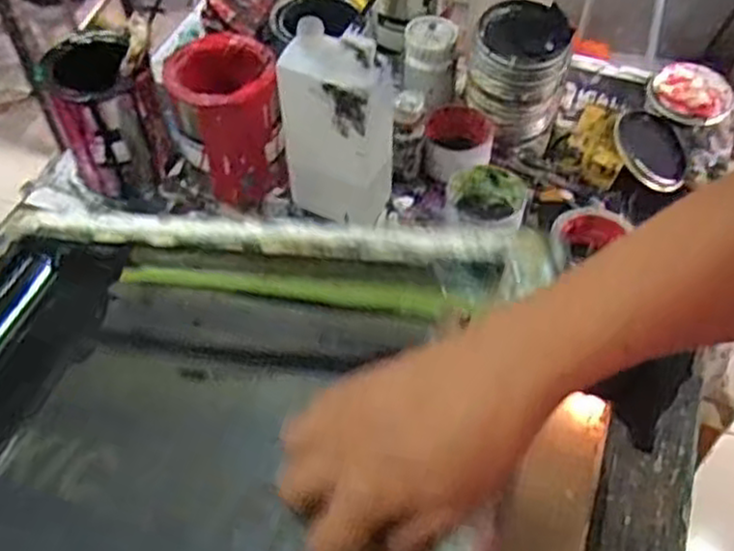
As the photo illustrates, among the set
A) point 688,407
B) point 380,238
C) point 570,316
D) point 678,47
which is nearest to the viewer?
point 570,316

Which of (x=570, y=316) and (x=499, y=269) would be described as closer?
(x=570, y=316)

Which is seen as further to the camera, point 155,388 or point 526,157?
point 526,157

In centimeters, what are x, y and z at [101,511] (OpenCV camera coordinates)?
(-18.5, 16.6, 54.9)

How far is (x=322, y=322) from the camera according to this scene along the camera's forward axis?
0.609 m

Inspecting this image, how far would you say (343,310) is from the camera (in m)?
0.607

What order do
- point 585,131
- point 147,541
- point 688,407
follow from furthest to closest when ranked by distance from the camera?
point 585,131 > point 688,407 > point 147,541

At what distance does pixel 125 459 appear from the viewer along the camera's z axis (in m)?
0.573

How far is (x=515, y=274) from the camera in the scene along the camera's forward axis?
53.6 cm

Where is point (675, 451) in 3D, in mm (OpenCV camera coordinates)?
(281, 160, 674)

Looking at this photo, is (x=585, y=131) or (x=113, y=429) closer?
(x=113, y=429)

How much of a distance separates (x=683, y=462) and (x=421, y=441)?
42.6 centimetres

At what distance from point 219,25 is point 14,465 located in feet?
1.584

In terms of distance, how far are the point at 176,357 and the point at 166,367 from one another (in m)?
0.012

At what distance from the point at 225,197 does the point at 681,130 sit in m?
0.556

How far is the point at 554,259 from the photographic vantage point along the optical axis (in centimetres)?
52.0

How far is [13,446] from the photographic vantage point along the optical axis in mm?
614

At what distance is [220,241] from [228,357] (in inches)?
4.07

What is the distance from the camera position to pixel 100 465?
1.885ft

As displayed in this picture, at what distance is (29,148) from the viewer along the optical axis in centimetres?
205.1

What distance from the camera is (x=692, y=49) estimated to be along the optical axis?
2.472 m

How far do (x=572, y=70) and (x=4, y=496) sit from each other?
2.673ft

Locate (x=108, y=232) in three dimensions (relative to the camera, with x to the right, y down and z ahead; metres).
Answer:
(-0.239, -0.041, 0.713)
